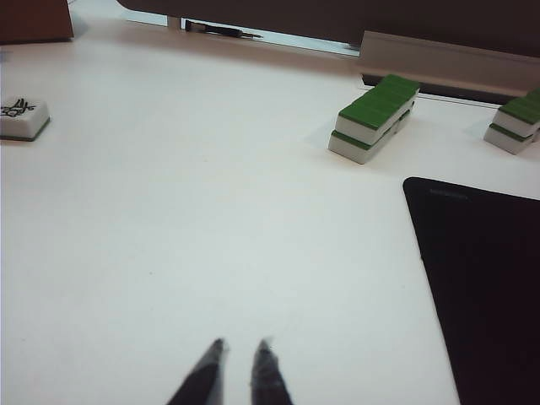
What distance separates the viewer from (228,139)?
40.1 centimetres

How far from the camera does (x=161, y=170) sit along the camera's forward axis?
13.51 inches

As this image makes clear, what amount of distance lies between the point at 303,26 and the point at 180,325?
569mm

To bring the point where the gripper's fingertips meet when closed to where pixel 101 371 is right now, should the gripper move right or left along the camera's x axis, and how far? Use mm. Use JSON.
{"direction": "left", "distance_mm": 82}

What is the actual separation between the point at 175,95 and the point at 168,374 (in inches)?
13.71

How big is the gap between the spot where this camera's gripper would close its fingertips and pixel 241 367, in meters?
0.129

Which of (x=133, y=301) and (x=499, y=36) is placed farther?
(x=499, y=36)

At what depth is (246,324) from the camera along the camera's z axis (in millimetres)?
234

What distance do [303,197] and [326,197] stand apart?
0.90 inches

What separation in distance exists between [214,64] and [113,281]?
0.406 meters

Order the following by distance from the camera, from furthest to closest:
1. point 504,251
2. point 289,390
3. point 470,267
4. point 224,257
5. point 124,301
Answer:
point 504,251, point 470,267, point 224,257, point 124,301, point 289,390

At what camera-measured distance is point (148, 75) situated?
0.500 meters

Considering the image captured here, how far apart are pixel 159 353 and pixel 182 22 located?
23.99 inches

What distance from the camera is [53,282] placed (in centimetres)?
23.8

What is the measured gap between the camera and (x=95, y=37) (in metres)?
0.579

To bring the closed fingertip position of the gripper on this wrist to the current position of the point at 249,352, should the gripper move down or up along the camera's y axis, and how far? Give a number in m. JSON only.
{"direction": "down", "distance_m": 0.047}

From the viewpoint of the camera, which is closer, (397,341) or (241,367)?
(241,367)

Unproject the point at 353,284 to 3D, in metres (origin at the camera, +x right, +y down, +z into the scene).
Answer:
(0.054, 0.057, 0.270)

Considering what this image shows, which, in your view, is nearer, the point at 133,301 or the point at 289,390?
the point at 289,390

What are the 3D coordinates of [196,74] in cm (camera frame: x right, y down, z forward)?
(-11.1, -17.6, 52.4)

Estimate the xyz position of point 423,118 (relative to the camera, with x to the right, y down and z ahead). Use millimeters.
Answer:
(196, -114, 516)

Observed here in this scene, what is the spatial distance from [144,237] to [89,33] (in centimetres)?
46.3

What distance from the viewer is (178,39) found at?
0.625 metres

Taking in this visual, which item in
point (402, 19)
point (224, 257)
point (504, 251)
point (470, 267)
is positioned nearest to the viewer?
point (224, 257)

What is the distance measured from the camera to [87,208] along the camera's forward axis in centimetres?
29.2

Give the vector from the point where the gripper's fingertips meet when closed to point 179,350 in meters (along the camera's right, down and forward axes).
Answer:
(-0.046, 0.044, 0.120)

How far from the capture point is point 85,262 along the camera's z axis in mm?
253
